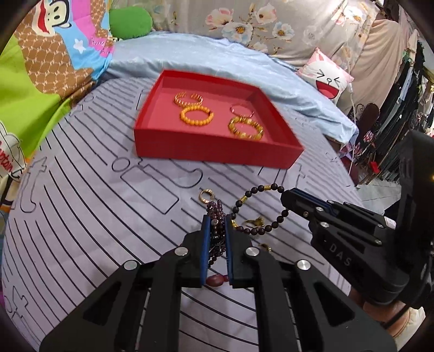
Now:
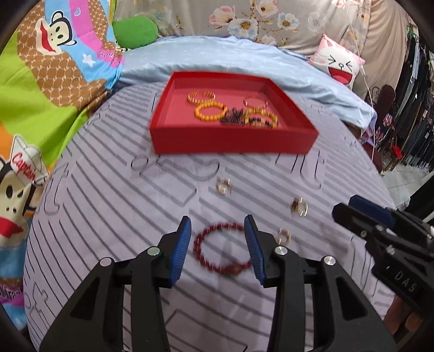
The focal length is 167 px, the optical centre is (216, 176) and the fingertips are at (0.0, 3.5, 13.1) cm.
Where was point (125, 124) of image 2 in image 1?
[108, 120]
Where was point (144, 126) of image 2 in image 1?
[127, 124]
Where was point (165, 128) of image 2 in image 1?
[149, 129]
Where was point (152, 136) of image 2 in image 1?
[135, 136]
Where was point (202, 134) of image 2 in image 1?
[187, 139]
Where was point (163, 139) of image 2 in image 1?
[147, 140]
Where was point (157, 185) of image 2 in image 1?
[138, 191]
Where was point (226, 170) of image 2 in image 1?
[209, 180]
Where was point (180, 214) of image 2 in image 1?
[162, 223]
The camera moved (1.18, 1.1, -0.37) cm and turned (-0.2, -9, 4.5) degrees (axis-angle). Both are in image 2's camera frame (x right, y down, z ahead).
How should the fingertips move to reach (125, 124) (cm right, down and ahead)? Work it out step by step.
In image 1: (108, 120)
Lens distortion: too large to triangulate
Depth by eye: about 26.5 cm
Right of the camera: about -16.9 cm
Down from the camera: about -9.6 cm
From the fingertips = (right, down, depth) - fingertips = (-16.9, -9.6, 26.5) - (0.0, 3.5, 13.1) = (-16.9, -13.1, 13.4) cm
Between the fingers? no
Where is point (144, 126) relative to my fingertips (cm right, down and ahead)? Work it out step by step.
In image 1: (127, 124)
Lens distortion: too large to triangulate
Depth by eye: about 26.4 cm
Right of the camera: about -12.7 cm
Down from the camera: about -8.7 cm
From the fingertips = (right, down, depth) - fingertips = (-12.7, -8.7, 26.4) - (0.0, 3.5, 13.1) = (-12.7, -12.2, 13.3) cm
Between the fingers? no
